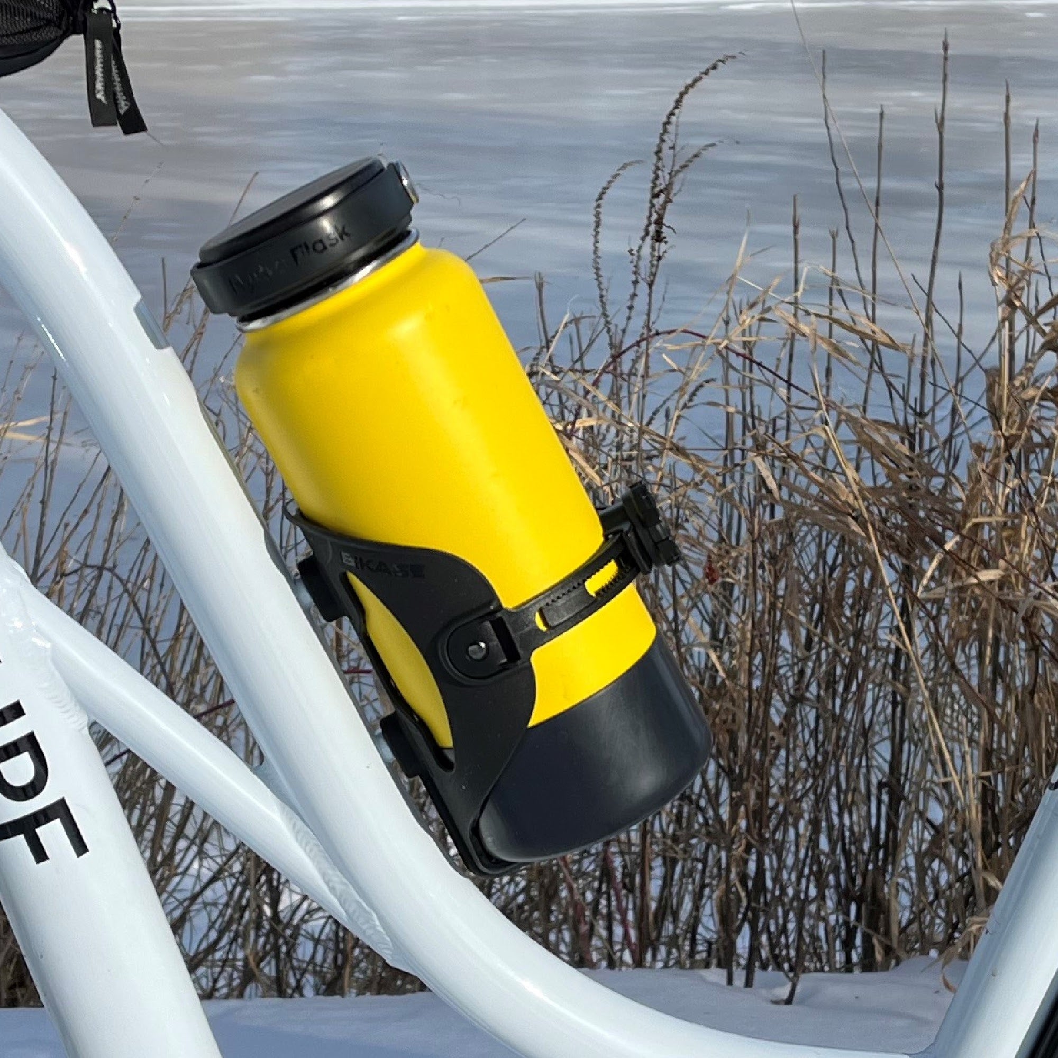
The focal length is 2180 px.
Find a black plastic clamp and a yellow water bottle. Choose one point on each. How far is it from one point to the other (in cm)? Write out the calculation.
Black plastic clamp: pixel (473, 644), depth ≈ 73.2 cm
Yellow water bottle: pixel (452, 528), depth ≈ 72.4 cm
Difference across the image ≈ 4.0 cm
Depth difference = 73.2 - 72.4 = 0.8 cm
Straight-line distance = √(difference across the image² + depth difference²) = √(4.0² + 0.8²) = 4.1 cm
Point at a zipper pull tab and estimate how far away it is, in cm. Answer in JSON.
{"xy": [124, 91], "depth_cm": 74.0}
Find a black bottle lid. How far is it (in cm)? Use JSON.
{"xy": [306, 240], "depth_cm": 69.2}
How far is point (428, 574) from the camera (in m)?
0.728
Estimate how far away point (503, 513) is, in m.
0.728
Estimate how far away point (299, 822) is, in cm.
75.6
